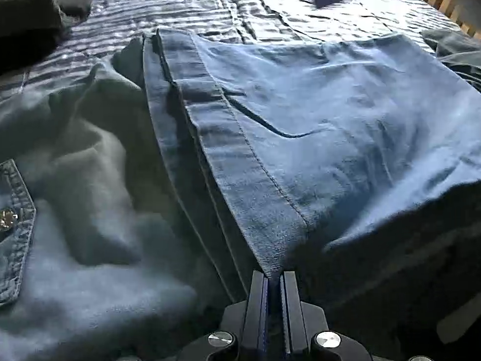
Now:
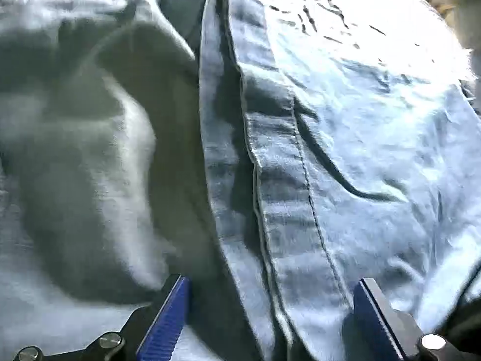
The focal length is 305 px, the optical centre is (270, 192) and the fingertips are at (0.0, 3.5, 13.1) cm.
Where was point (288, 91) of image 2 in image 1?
[216, 85]
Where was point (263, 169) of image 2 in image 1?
[203, 129]
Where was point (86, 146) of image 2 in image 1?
[81, 167]
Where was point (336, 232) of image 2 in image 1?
[275, 161]
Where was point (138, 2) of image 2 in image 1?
[96, 66]
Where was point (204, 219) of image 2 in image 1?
[166, 189]
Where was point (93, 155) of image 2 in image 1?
[86, 171]
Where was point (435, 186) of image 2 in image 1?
[374, 119]
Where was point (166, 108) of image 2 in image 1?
[134, 131]
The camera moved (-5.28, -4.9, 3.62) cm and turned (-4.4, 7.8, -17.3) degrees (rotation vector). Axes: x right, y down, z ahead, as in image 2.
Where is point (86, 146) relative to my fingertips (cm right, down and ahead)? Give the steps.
Same point in image 1: (81, 167)
Lens distortion: too large to triangulate
Depth by eye ≈ 11.7 cm
Right of the camera ≈ -8.2 cm
Down from the camera ≈ -2.0 cm
From the fingertips = (right, down, depth) − fingertips = (-8.2, -2.0, 11.7) − (0.0, 3.5, 13.1) = (-8.2, -5.5, -1.4) cm
Would closing now pinch that exact spot? no
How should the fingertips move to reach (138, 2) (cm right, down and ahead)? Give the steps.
Same point in image 1: (96, 66)
Lens distortion: too large to triangulate
Depth by eye ≈ 14.3 cm
Right of the camera ≈ -7.8 cm
Down from the camera ≈ -11.3 cm
From the fingertips = (right, down, depth) − fingertips = (-7.8, -11.3, 14.3) − (0.0, 3.5, 13.1) = (-7.8, -14.8, 1.2) cm
Would closing now pinch that exact spot? no
